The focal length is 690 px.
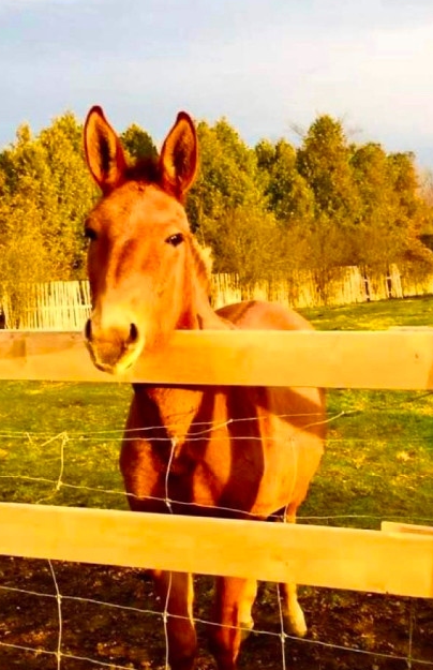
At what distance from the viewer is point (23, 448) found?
8.92 metres

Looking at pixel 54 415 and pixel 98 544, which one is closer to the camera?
pixel 98 544

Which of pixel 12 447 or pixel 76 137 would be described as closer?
pixel 12 447

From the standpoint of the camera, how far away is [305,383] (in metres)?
2.23

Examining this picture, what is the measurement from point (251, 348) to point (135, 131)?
2827 cm

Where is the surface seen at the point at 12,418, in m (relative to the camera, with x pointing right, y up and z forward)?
(-3.25, -1.33, 10.99)

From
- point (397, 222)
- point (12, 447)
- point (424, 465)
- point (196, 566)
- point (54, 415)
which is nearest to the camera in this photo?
point (196, 566)

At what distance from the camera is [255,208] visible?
2942 cm

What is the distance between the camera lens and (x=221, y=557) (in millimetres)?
2230

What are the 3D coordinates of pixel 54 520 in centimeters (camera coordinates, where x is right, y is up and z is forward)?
(-55, -63, 236)

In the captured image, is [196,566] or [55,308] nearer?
[196,566]

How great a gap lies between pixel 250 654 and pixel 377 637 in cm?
83

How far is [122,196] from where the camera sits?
265 centimetres

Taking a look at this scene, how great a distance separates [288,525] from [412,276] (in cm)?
3818

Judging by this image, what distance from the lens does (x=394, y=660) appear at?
13.8 feet

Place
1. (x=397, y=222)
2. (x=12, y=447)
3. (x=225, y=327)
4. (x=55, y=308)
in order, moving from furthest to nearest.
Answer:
(x=397, y=222)
(x=55, y=308)
(x=12, y=447)
(x=225, y=327)

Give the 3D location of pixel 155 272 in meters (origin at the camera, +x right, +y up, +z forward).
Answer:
(-0.22, 0.23, 2.51)

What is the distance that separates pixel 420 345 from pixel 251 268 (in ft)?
87.7

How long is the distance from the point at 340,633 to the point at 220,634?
1.73m

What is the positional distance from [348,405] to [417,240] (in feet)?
103

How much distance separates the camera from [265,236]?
1138 inches

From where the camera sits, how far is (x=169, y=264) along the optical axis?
262cm

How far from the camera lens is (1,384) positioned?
1447 centimetres
